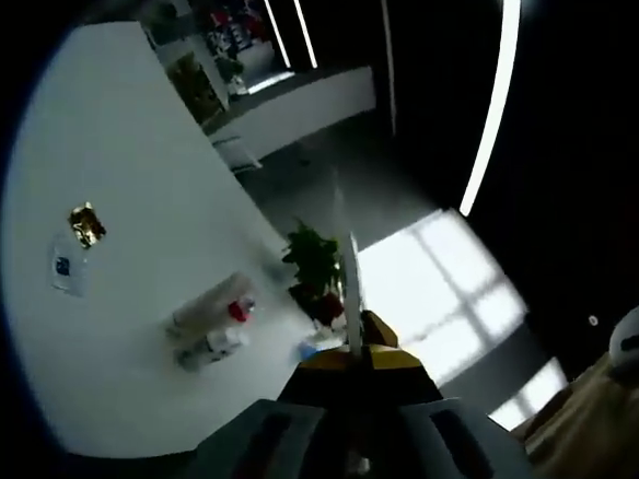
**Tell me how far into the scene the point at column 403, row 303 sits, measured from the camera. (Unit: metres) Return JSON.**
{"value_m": 2.17}

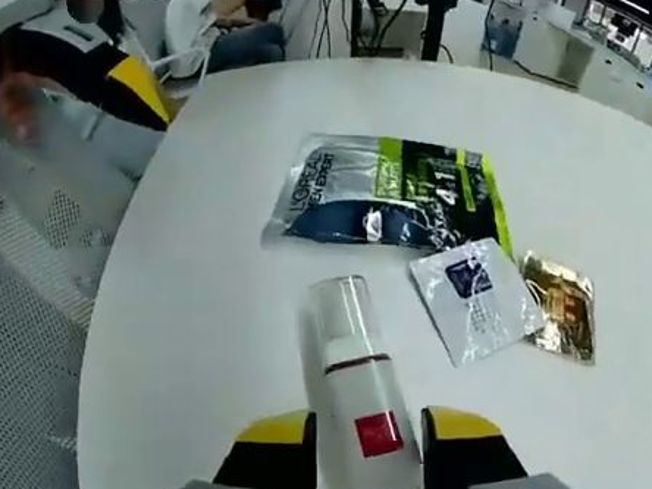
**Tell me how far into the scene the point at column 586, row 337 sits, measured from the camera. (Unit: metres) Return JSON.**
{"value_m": 0.13}

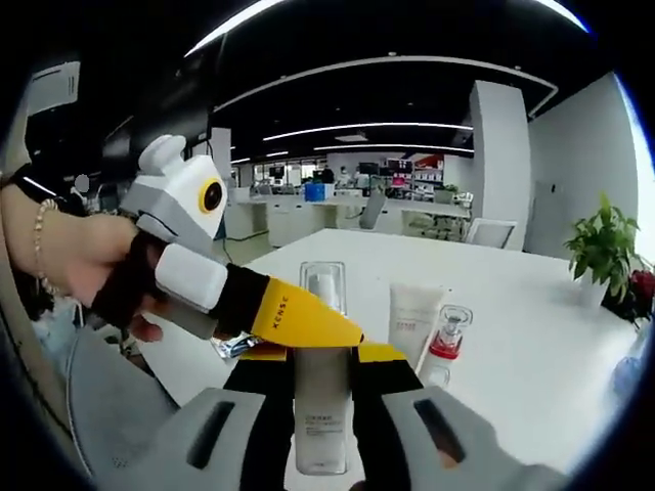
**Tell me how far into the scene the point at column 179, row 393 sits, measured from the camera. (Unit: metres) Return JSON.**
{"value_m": 0.23}

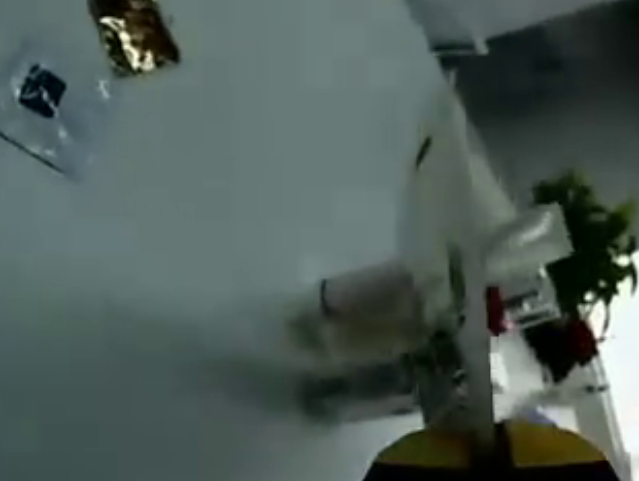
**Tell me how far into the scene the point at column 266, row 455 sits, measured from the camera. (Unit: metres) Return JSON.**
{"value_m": 0.23}

